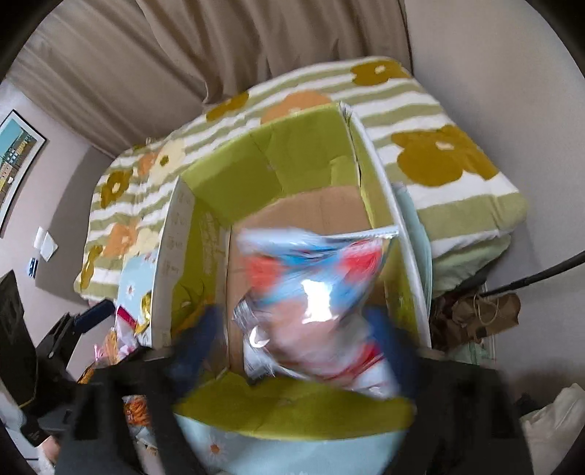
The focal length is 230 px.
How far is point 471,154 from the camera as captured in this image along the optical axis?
0.362m

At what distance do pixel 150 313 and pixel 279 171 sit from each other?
0.821ft

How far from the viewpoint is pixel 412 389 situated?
0.060 meters

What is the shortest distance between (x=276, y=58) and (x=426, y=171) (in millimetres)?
1045

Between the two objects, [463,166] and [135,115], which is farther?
[135,115]

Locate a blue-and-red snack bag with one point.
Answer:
(314, 292)

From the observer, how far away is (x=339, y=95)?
68.2 centimetres

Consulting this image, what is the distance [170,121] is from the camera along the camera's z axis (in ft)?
3.937

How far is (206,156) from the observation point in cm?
27.5

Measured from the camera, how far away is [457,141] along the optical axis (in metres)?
0.402

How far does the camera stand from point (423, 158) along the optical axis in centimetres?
42.4

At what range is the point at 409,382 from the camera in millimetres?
63

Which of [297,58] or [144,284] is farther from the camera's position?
[297,58]

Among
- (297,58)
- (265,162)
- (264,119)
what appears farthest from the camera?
(297,58)

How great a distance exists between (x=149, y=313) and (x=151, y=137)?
1644 millimetres

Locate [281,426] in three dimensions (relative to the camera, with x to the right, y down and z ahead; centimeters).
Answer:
(-0.9, 13.2, 12.8)

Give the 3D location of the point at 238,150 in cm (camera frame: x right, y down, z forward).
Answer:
(-7.4, -13.2, 27.2)

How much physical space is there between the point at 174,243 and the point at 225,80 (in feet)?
3.963
